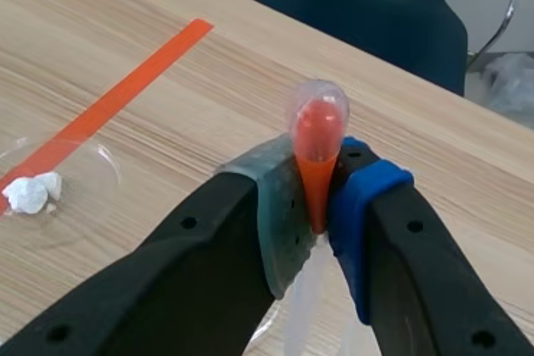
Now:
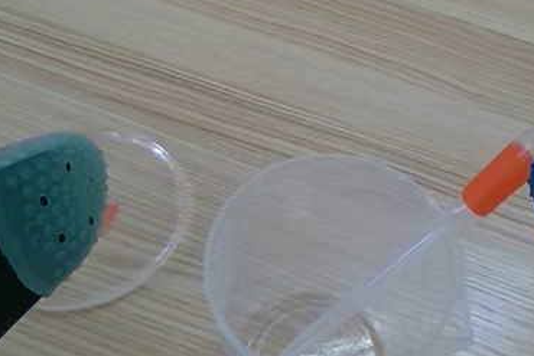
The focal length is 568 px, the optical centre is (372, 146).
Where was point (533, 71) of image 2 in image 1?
[526, 205]
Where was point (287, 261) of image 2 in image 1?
[351, 338]
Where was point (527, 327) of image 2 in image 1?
out of view
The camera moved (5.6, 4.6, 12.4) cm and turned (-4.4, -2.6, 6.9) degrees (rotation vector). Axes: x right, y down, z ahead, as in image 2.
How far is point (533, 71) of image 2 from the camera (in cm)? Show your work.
Same point in image 1: (526, 205)
Lens distortion: small
Without the rotation = (526, 205) rotated by (4.4, 2.6, -6.9) degrees = (557, 141)
Shift in y = 141 − 71 = 70 px
Pixels from centre = 141 − 146 = -5 px
Depth = (focal length × move down − pixels from centre × move ahead) / shift = (568 × 4.6 − (-5) × 12.4) / 70 = (2612.8 − (-62)) / 70 = 2674.8 / 70 = 38.2 cm
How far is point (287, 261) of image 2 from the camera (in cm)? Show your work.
Same point in image 1: (351, 338)
Lens distortion: small
Without the rotation = (351, 338) rotated by (4.4, 2.6, -6.9) degrees = (397, 290)
Shift in x = 397 − 287 = 110 px
Pixels from centre = 397 − 372 = 25 px
Depth = (focal length × move right − pixels from centre × move ahead) / shift = (568 × 5.6 − 25 × 12.4) / 110 = (3180.8 − 310) / 110 = 2870.8 / 110 = 26.1 cm
